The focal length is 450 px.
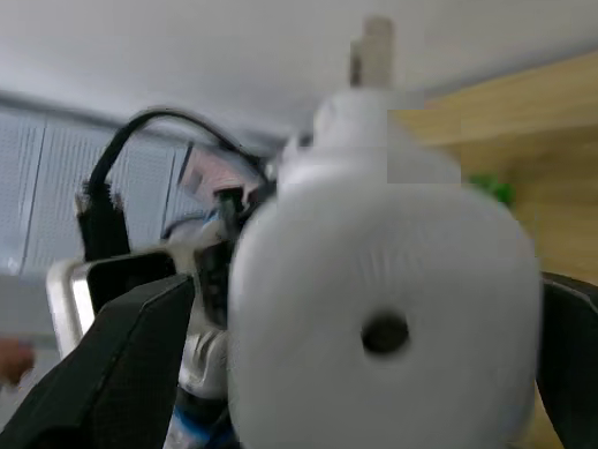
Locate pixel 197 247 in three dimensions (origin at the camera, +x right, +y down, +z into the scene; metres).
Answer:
(-0.049, 0.011, 0.222)

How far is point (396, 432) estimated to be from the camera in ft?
0.255

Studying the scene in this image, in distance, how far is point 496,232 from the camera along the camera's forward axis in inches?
3.02

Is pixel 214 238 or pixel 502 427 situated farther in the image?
pixel 214 238

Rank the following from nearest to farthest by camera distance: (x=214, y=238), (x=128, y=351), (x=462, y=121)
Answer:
(x=128, y=351), (x=214, y=238), (x=462, y=121)

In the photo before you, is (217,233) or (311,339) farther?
(217,233)

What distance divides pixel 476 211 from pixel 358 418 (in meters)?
0.041

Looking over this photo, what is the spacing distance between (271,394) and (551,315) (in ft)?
0.180

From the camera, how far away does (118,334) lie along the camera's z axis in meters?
0.070

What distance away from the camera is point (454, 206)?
0.248ft

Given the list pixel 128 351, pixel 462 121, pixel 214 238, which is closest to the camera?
pixel 128 351

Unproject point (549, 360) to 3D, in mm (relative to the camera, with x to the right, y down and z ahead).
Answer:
(47, 26, 82)

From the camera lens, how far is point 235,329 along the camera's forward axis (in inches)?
3.04

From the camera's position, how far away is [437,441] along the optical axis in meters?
0.077

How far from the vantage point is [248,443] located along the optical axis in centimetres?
7.6

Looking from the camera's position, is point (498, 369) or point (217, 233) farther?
point (217, 233)

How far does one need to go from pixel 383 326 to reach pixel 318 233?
0.068ft

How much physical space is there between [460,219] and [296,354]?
0.119ft

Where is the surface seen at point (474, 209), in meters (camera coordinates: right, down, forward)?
(0.030, -0.003, 0.076)

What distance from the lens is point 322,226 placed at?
0.076 meters

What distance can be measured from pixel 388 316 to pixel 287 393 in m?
0.022

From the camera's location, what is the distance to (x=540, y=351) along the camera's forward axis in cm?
8.6

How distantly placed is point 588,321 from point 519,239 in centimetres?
1.7
